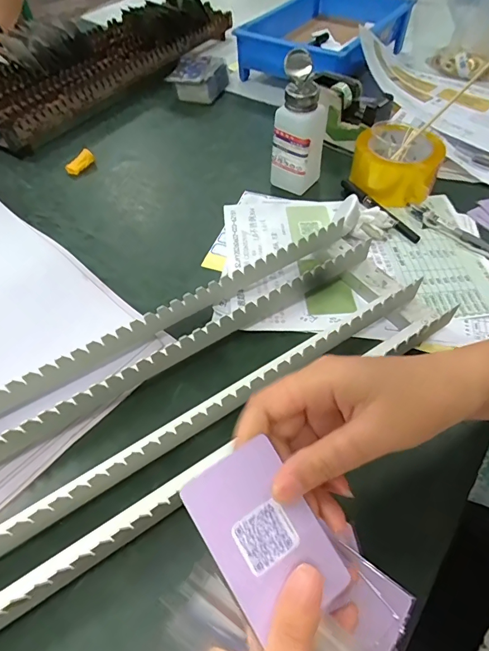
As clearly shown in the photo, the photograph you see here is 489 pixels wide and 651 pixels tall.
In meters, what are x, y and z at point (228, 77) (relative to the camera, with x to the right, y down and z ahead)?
(-0.029, -0.451, 0.746)

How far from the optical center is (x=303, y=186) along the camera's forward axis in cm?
54.4

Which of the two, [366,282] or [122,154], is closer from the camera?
[366,282]

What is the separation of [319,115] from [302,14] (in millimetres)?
493

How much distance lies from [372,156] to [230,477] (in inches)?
17.19

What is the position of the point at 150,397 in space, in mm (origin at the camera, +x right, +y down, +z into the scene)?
(-86, 67, 379)

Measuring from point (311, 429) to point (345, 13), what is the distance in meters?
0.869

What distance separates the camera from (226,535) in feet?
0.663

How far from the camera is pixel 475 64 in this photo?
0.686 metres

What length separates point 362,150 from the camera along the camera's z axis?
516 mm

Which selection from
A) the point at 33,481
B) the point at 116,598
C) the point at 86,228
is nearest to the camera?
the point at 116,598

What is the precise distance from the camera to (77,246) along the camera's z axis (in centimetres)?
50.2

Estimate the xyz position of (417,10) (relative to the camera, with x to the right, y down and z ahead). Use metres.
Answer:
(0.407, -0.742, 0.969)

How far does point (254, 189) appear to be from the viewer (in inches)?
22.16

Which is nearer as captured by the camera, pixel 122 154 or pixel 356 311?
pixel 356 311

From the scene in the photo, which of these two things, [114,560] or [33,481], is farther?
[33,481]

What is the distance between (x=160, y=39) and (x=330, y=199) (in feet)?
1.577

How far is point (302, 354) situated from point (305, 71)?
34.3 centimetres

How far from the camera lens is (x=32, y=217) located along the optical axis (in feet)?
1.776

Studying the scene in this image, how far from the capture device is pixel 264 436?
0.727 feet

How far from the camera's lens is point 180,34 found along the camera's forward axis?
2.489ft

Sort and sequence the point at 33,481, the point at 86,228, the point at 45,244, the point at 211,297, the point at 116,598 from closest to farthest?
the point at 116,598, the point at 33,481, the point at 211,297, the point at 45,244, the point at 86,228

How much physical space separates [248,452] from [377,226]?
1.189 ft
